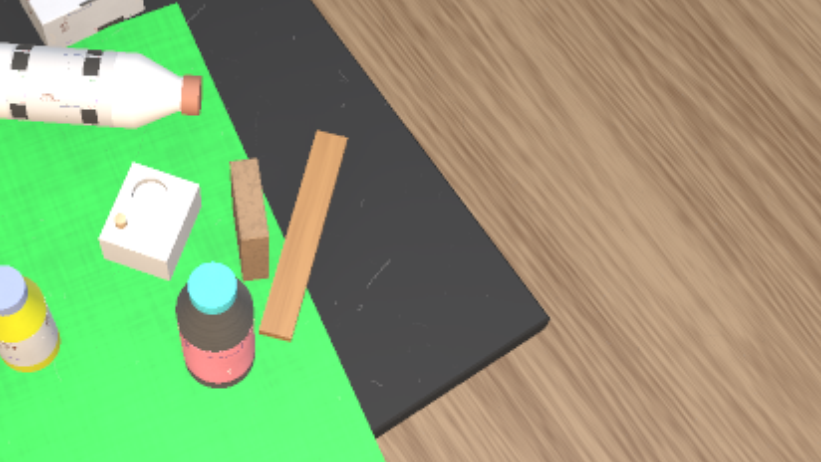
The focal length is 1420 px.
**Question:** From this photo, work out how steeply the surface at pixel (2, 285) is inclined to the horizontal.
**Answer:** 0 degrees

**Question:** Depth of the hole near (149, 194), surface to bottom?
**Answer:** 0.8 cm

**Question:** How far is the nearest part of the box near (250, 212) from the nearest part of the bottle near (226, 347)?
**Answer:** 3.2 cm

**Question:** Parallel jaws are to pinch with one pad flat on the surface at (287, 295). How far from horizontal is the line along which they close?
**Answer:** 90 degrees

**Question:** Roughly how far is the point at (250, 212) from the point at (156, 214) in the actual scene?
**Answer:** 8.2 cm

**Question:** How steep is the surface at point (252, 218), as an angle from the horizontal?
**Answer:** 0 degrees

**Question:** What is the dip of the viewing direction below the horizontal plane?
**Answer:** 67 degrees

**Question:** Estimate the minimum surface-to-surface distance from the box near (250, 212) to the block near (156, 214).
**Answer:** 2.3 cm

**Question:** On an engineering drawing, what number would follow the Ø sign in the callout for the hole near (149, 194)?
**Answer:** 2.6 cm

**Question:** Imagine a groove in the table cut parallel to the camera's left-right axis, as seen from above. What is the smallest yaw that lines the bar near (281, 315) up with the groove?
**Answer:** 77 degrees

